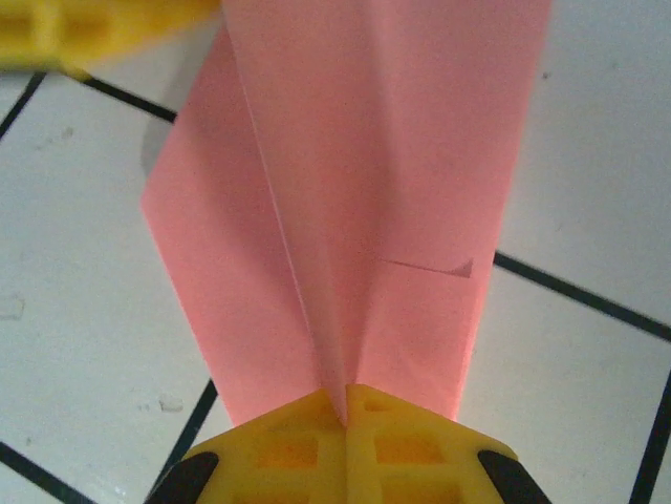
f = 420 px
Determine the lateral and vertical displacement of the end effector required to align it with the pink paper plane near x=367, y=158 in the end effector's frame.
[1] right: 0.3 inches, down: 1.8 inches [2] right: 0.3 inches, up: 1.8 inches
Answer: 2
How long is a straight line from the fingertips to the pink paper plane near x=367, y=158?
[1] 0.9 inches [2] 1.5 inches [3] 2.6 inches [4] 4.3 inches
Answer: 3
